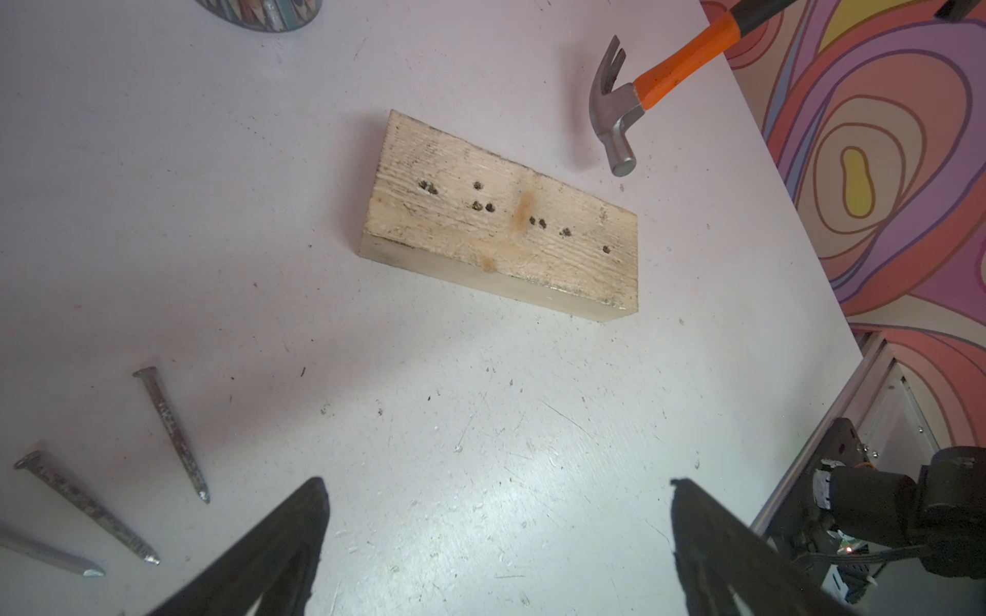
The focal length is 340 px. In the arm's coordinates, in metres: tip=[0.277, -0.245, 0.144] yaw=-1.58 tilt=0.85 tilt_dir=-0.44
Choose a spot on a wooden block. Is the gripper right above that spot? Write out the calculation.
Wooden block: pixel (501, 225)
Going straight down, the gripper lands at: (402, 450)
Error right in the picture ≈ 0.047 m
Error up in the picture ≈ 0.131 m
Picture right, in the arm's axes = (cos(yaw), sin(yaw)) = (cos(-1.58), sin(-1.58)) = (-0.009, -1.000)
Picture up, in the arm's axes = (-sin(yaw), cos(yaw)) = (1.000, -0.009)
Move = error right × picture right + error up × picture up = 0.047 × (-0.009, -1.000) + 0.131 × (1.000, -0.009) = (0.131, -0.048) m
Target = tip + move = (0.277, -0.245) + (0.131, -0.048) = (0.408, -0.293) m
Distance to move = √(0.131² + (-0.048)²) = 0.140 m
Lined up (within 0.02 m)? 0.140 ≥ 0.02, so no
